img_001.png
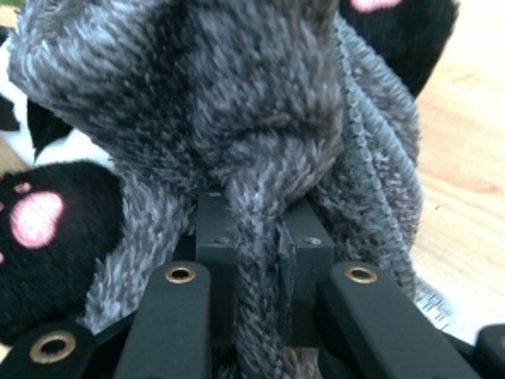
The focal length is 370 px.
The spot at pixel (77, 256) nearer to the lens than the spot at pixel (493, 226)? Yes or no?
Yes.

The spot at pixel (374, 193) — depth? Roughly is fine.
9 centimetres.

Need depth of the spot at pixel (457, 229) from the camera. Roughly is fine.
18 centimetres.

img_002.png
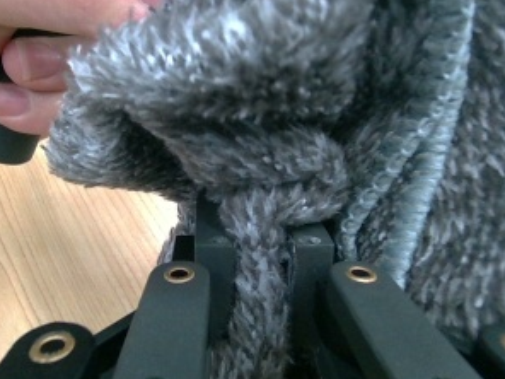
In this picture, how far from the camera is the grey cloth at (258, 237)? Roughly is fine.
8 centimetres.

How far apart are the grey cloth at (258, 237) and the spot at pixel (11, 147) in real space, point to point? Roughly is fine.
9 centimetres.

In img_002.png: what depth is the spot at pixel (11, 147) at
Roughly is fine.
12 centimetres.

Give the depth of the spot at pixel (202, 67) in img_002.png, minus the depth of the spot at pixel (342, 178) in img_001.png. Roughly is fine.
-3 centimetres.

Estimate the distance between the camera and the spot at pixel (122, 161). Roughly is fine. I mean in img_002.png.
8 centimetres.

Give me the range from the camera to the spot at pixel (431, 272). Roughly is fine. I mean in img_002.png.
8 centimetres.

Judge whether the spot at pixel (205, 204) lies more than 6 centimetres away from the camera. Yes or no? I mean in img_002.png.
Yes.

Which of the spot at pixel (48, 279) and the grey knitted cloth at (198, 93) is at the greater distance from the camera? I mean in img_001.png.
The spot at pixel (48, 279).

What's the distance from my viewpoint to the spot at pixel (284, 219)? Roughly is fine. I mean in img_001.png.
9 centimetres.

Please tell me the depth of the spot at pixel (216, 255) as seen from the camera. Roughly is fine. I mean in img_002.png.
8 centimetres.

